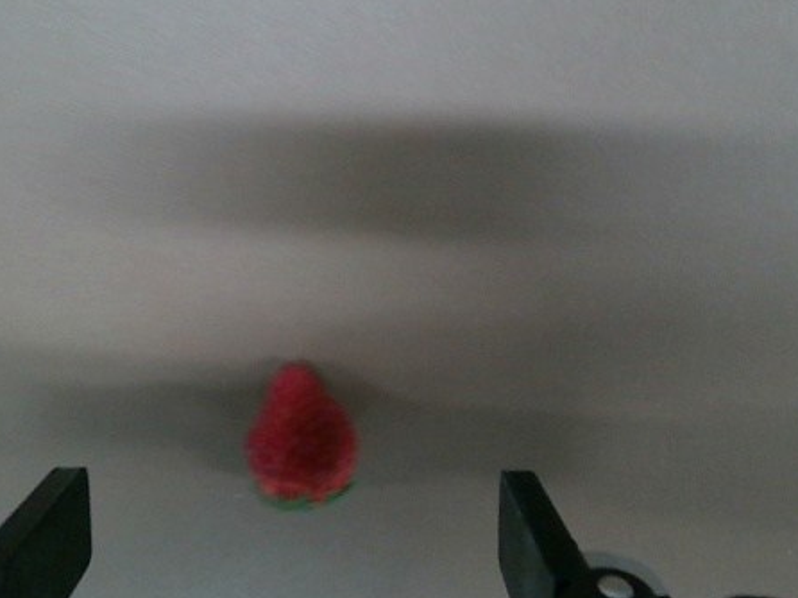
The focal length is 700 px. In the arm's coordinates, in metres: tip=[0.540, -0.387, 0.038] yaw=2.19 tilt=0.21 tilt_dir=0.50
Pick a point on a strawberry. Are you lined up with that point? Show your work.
Strawberry: pixel (301, 439)
Where the gripper would land: (305, 414)
Offset right in the picture ≈ 0.000 m
Offset up in the picture ≈ -0.006 m
Picture right, in the arm's axes = (cos(yaw), sin(yaw)) = (cos(2.19), sin(2.19)) = (-0.580, 0.814)
Picture up, in the arm's axes = (-sin(yaw), cos(yaw)) = (-0.814, -0.580)
Move = offset right × picture right + offset up × picture up = 0.000 × (-0.580, 0.814) + (-0.006) × (-0.814, -0.580) = (0.005, 0.003) m
New position = tip + move = (0.540, -0.387) + (0.005, 0.003) = (0.545, -0.384) m
Distance to move = √(0.005² + 0.003²) = 0.006 m
Lined up (within 0.02 m)? 0.006 < 0.02, so yes
